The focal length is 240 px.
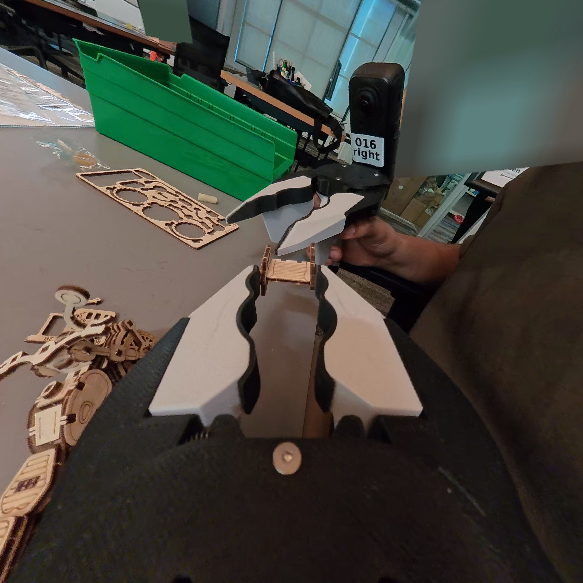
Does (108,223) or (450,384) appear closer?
(450,384)

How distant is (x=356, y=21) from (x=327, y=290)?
7335 mm

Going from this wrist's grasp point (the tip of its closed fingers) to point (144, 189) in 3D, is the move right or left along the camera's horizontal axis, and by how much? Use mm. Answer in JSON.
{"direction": "left", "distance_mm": 187}

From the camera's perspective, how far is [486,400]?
0.617 feet

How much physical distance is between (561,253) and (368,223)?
0.15 metres

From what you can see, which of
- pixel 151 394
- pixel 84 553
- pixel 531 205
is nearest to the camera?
pixel 84 553

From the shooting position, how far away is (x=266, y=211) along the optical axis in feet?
0.76

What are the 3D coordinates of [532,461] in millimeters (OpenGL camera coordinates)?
(148, -105, -151)

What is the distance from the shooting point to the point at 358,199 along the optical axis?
21.7 cm

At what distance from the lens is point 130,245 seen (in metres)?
0.23

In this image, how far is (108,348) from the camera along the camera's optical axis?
0.390 feet

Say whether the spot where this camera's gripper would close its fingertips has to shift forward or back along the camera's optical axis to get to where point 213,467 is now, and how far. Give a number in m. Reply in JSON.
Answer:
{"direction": "back", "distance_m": 0.104}

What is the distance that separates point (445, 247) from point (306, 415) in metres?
0.32

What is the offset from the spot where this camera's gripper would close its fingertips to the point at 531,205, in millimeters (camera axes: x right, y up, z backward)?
(215, 62, -66)

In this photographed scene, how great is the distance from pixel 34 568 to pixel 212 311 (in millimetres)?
69

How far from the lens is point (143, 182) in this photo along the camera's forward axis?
0.32 meters

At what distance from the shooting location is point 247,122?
19.81 inches

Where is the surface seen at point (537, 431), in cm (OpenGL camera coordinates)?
(15.3, -8.7, -15.2)

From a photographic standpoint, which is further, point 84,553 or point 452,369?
point 452,369

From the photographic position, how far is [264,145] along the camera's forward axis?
0.34m

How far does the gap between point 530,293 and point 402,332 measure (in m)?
0.18

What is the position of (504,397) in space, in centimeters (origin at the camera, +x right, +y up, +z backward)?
(15.3, -7.6, -17.6)

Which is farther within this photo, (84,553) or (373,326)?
(373,326)

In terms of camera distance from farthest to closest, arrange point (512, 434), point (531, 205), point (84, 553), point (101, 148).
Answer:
point (101, 148) → point (531, 205) → point (512, 434) → point (84, 553)

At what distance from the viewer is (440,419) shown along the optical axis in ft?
0.20

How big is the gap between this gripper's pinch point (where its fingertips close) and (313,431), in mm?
119

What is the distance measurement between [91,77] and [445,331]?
0.55 metres
